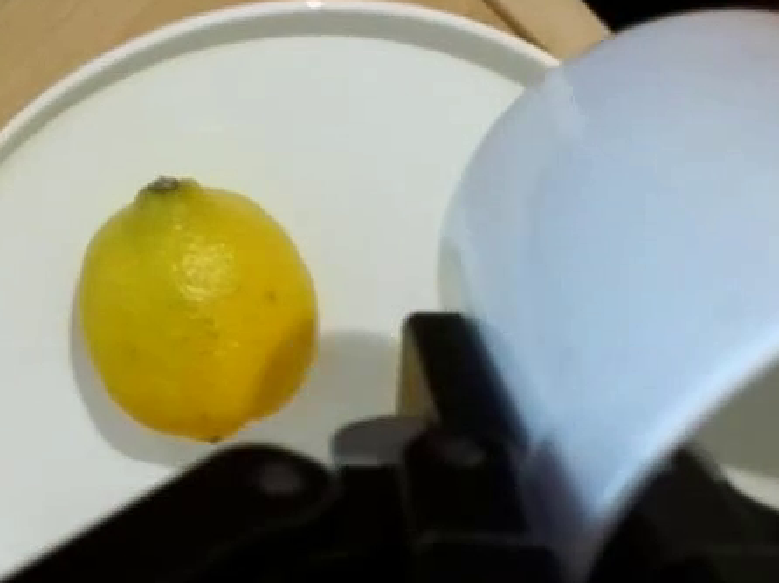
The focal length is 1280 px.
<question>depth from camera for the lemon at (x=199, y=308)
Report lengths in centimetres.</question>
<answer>Around 34.0 cm.</answer>
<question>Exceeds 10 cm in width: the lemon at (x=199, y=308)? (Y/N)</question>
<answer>N.</answer>
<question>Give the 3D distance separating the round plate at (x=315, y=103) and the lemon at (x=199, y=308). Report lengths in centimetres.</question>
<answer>Around 7.5 cm.</answer>
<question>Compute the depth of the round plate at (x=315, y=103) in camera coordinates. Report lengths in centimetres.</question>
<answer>Around 37.4 cm.</answer>
